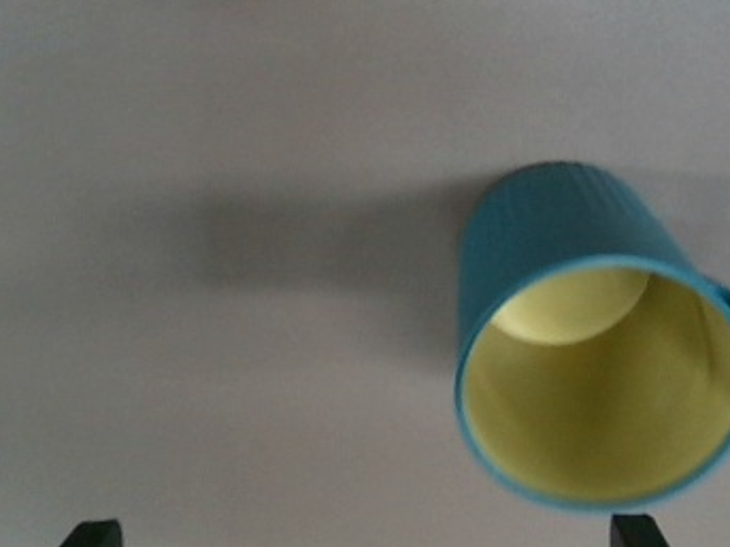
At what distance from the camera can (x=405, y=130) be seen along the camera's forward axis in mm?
294

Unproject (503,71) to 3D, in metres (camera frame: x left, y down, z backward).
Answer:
(-0.048, -0.071, -0.282)

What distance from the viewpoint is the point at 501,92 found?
285 mm

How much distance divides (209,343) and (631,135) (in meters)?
0.182

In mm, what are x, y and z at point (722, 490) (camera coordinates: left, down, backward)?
(-153, 93, -346)

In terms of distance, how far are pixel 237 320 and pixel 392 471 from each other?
0.094m

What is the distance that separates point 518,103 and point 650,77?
0.153 feet

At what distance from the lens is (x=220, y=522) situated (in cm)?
37.4

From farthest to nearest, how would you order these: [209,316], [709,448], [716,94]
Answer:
[209,316] → [716,94] → [709,448]

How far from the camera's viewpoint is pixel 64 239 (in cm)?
32.3

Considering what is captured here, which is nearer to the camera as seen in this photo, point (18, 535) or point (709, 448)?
point (709, 448)

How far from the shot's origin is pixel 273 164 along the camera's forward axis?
30.4 centimetres

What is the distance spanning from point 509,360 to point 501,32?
0.119 metres

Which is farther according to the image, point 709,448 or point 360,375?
point 360,375

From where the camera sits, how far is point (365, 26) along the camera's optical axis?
0.280 m

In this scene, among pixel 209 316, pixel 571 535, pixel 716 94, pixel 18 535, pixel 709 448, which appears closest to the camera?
pixel 709 448

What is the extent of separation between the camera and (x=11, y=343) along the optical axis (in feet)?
1.130

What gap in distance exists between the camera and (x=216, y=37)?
0.286 m

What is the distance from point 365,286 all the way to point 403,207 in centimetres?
3.6

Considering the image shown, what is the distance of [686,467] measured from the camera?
234mm

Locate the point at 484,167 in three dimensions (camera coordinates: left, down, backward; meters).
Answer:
(-0.044, -0.039, -0.297)

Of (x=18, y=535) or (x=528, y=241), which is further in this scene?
(x=18, y=535)

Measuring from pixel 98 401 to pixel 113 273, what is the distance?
0.197 feet
